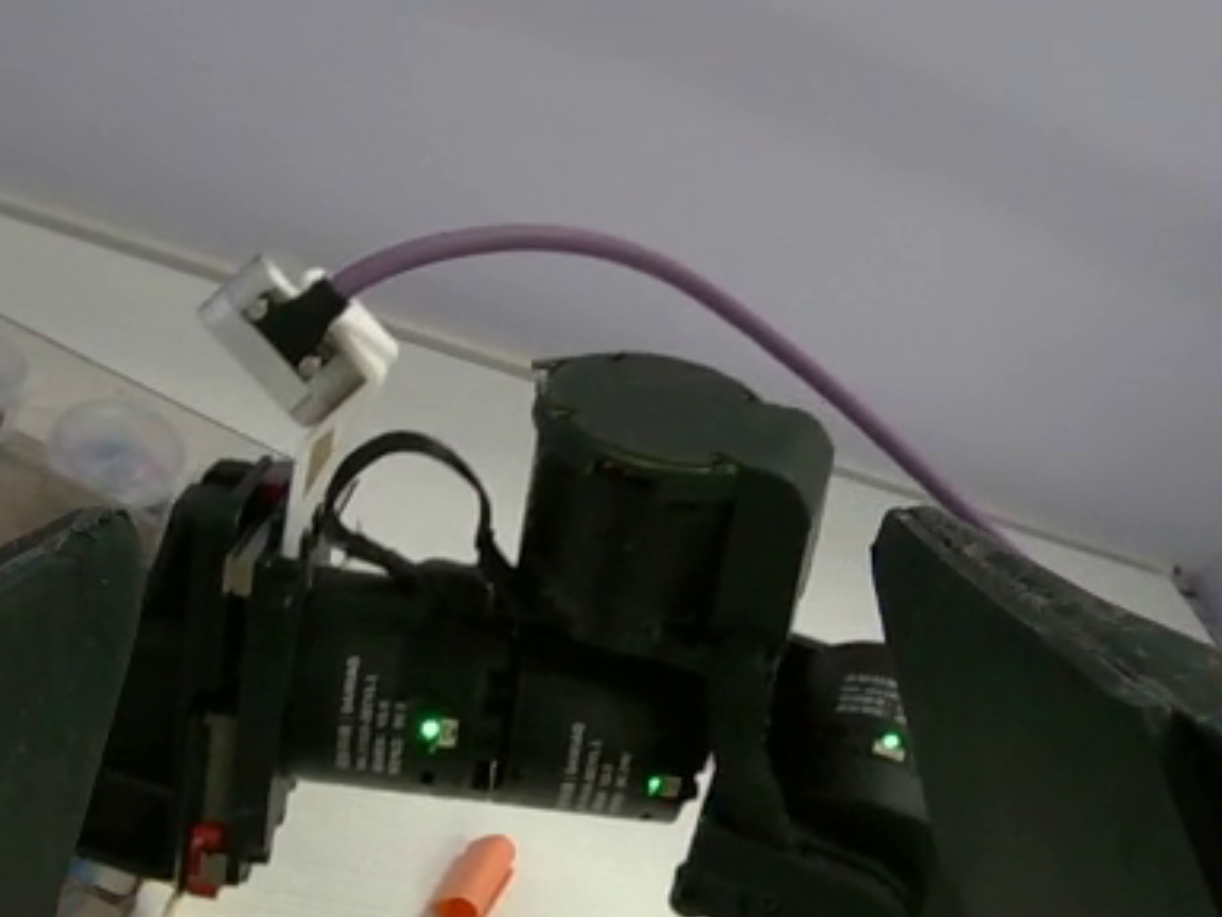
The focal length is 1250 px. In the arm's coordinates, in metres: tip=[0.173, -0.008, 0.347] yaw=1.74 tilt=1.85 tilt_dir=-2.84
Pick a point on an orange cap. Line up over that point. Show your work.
Orange cap: pixel (485, 870)
Spot straight below the gripper: below the picture
Offset right in the picture ≈ 0.126 m
Offset up in the picture ≈ 0.203 m
Picture right, in the arm's axes = (cos(yaw), sin(yaw)) = (cos(1.74), sin(1.74)) = (-0.168, 0.986)
Picture up, in the arm's axes = (-sin(yaw), cos(yaw)) = (-0.986, -0.168)
Move = offset right · picture right + offset up · picture up = 0.126 · (-0.168, 0.986) + 0.203 · (-0.986, -0.168) = (-0.221, 0.090) m
Target = tip + move = (0.173, -0.008) + (-0.221, 0.090) = (-0.048, 0.082) m
Length of the move = √((-0.221)² + 0.090²) = 0.239 m
Lined up already (within 0.02 m)? 0.239 ≥ 0.02, so no
